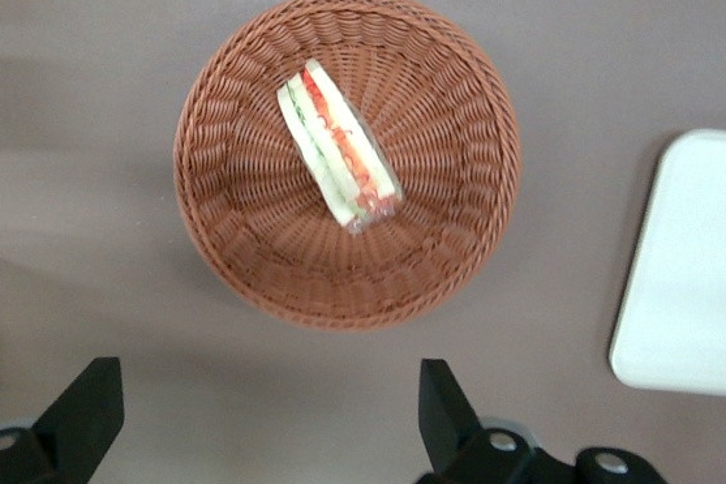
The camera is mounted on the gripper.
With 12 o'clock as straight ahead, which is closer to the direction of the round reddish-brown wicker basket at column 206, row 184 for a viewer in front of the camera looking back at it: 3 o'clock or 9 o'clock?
3 o'clock
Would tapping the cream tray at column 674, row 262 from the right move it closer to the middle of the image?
yes
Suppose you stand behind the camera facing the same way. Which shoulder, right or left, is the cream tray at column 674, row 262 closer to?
right
